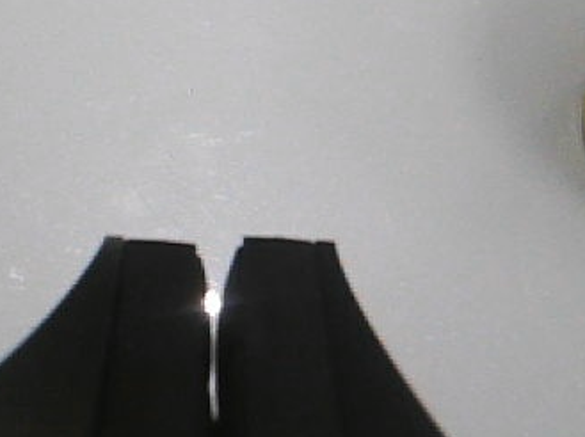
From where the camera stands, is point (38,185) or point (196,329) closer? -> point (196,329)
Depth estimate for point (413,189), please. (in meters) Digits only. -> 0.43
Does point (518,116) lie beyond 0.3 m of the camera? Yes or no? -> Yes.
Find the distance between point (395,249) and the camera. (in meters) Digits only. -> 0.40
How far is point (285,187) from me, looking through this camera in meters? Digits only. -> 0.42
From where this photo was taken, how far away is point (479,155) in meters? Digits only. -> 0.44
